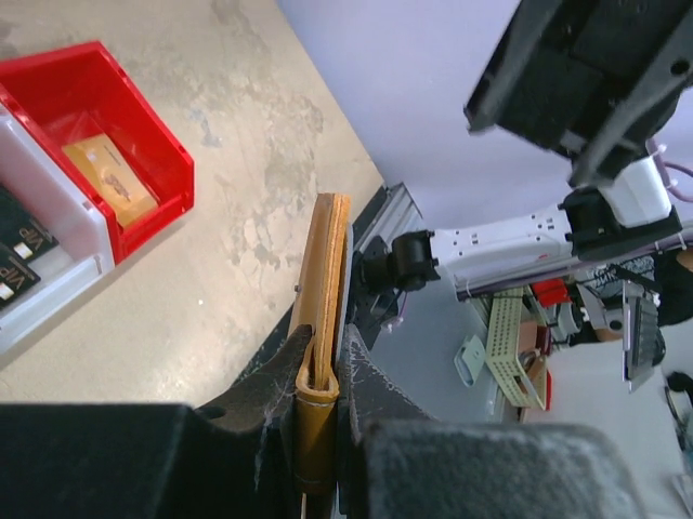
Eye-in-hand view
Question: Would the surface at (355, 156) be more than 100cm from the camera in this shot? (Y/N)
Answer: N

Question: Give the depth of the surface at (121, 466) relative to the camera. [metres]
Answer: 0.031m, roughly.

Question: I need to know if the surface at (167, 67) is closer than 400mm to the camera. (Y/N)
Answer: N

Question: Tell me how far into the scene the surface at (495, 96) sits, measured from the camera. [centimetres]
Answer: That's 20.2cm.

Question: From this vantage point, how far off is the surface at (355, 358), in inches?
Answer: Depth: 4.3in.

